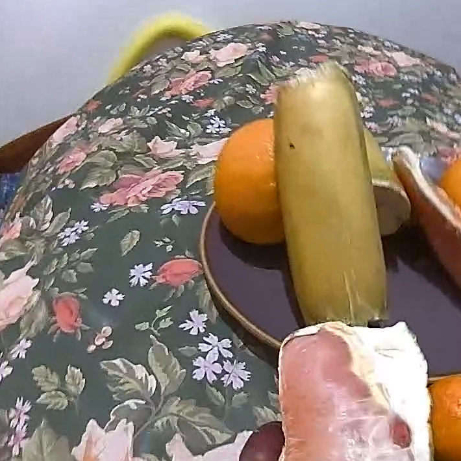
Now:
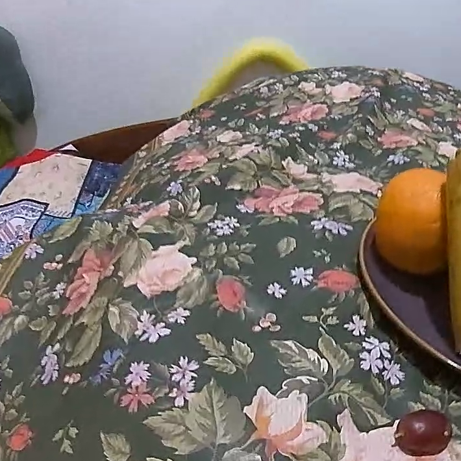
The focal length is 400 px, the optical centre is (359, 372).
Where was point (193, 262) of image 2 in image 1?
[34, 285]
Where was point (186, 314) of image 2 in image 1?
[27, 346]
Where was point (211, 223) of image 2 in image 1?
[61, 233]
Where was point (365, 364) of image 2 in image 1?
[198, 373]
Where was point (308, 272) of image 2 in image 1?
[147, 268]
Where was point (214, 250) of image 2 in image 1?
[56, 266]
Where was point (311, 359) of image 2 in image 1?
[138, 378]
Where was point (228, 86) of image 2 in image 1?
[134, 68]
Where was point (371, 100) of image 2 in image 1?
[255, 57]
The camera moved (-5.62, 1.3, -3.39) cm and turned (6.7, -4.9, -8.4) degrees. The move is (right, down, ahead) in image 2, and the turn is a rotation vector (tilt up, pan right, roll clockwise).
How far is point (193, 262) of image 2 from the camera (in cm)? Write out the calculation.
Match in image 1: (34, 285)
Lens distortion: too large to triangulate
Depth by eye ≈ 21.5 cm
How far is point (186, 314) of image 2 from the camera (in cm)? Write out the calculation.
Match in image 1: (27, 346)
Lens distortion: too large to triangulate
Depth by eye ≈ 19.2 cm
